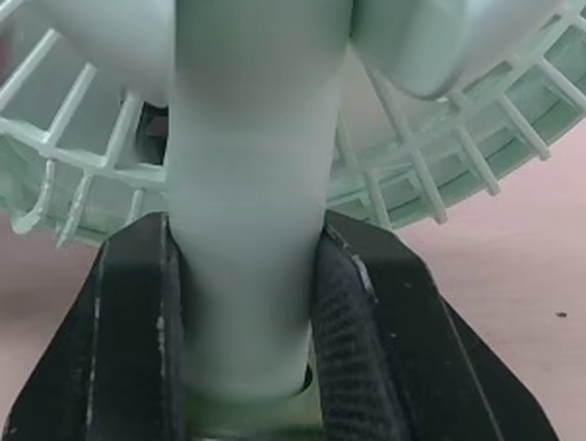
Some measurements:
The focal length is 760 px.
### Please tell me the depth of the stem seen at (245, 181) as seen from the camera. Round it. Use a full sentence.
The camera is separated from the stem seen at (245, 181) by 8 cm.

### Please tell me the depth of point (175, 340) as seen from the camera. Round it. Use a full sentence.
The camera is separated from point (175, 340) by 7 cm.

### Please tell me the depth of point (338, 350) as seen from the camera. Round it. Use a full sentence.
The camera is separated from point (338, 350) by 8 cm.

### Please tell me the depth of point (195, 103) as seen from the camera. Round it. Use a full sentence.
The camera is separated from point (195, 103) by 7 cm.

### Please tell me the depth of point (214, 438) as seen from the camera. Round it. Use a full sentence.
The camera is separated from point (214, 438) by 10 cm.

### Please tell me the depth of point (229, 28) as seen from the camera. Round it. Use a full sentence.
The camera is separated from point (229, 28) by 7 cm.

